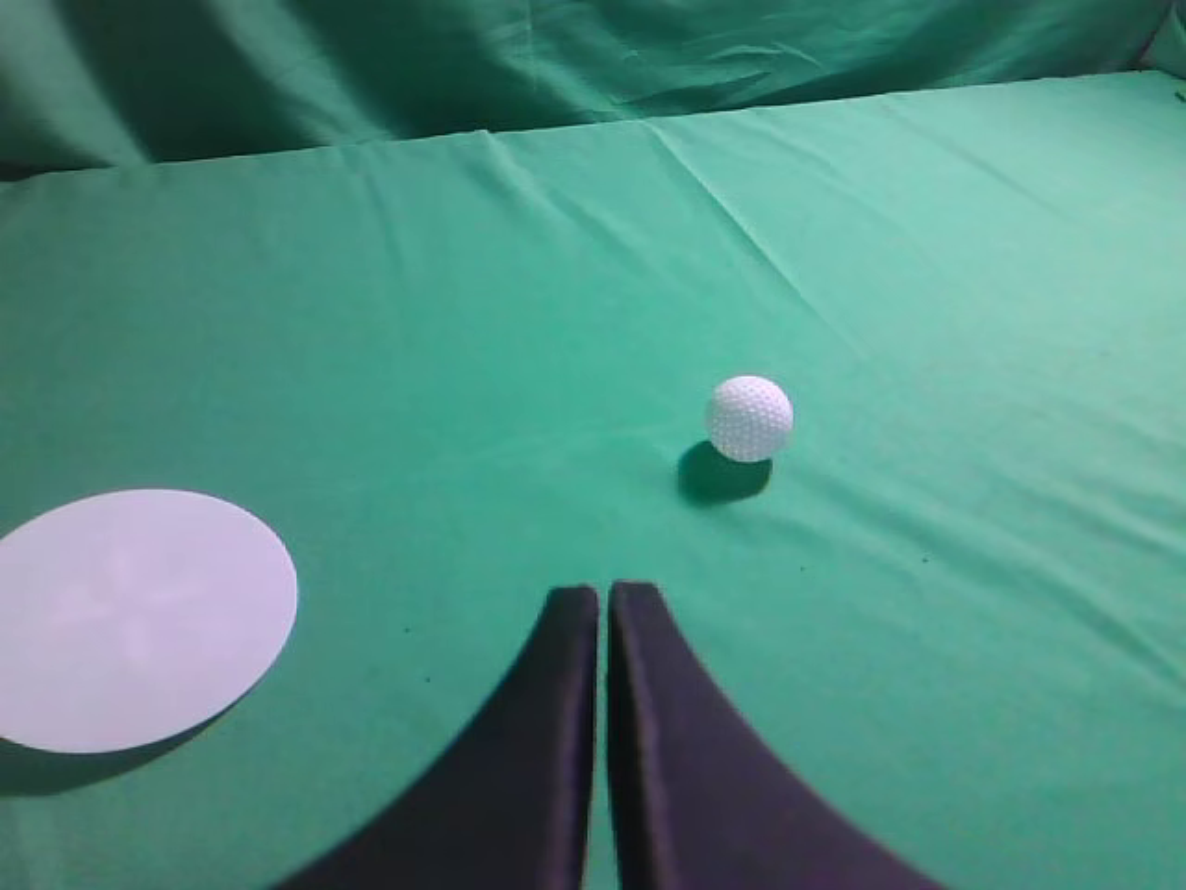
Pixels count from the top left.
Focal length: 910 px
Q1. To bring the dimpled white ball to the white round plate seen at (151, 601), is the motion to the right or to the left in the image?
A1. left

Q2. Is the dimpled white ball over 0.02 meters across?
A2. Yes

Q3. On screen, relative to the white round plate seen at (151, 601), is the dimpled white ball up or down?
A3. up

